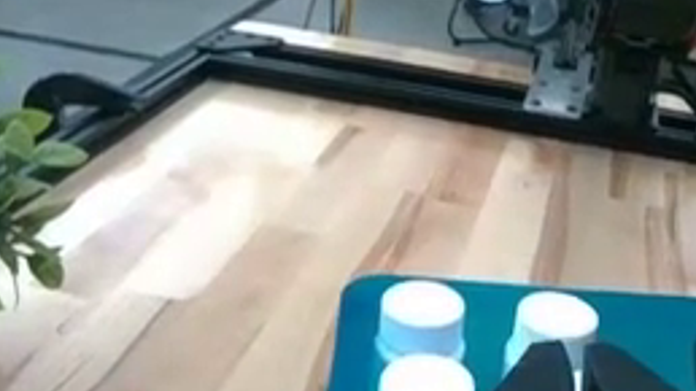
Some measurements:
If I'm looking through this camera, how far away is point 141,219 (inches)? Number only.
22.8
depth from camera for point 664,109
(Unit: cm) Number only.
77.3
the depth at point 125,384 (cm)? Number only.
43.6
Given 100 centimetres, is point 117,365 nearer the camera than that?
Yes
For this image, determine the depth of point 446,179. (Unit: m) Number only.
0.655
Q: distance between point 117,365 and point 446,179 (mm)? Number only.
294
